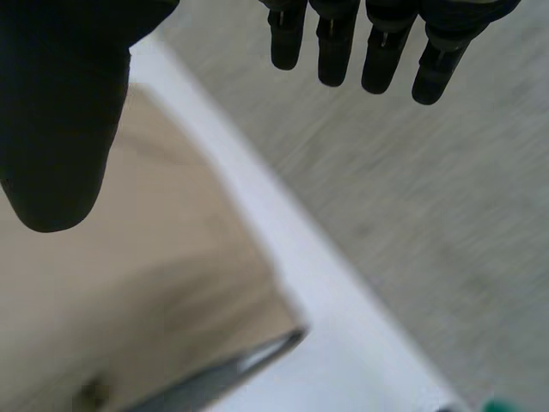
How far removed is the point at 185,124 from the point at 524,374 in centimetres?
70.8

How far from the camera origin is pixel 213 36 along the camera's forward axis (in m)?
0.749

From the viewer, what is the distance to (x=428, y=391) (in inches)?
22.66

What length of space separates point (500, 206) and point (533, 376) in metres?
0.263

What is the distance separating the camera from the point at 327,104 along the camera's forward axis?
25.24 inches

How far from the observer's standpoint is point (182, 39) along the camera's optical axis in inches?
31.05

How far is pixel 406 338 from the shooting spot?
601mm

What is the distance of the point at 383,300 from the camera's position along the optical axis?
24.26 inches

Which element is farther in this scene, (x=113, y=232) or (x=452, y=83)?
(x=452, y=83)

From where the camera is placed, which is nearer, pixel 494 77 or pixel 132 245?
pixel 132 245

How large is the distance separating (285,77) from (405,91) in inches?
9.19

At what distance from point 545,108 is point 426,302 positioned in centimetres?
34.8

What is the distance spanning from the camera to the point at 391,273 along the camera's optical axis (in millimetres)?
607

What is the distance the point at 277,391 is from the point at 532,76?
0.557 meters

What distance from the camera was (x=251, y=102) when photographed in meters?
0.715

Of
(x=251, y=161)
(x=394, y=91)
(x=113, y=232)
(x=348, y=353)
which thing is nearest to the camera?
(x=113, y=232)

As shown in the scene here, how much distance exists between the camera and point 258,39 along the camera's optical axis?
69.8 centimetres

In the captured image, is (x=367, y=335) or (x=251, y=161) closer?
(x=367, y=335)

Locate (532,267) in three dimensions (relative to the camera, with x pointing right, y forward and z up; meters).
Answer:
(0.390, 0.512, -0.092)

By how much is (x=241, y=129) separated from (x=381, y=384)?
0.535m

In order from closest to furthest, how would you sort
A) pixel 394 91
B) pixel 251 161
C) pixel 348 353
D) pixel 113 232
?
pixel 113 232 < pixel 348 353 < pixel 394 91 < pixel 251 161

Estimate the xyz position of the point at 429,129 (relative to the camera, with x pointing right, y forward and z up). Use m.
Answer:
(0.258, 0.565, 0.128)

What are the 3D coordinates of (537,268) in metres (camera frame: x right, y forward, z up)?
(0.396, 0.509, -0.095)
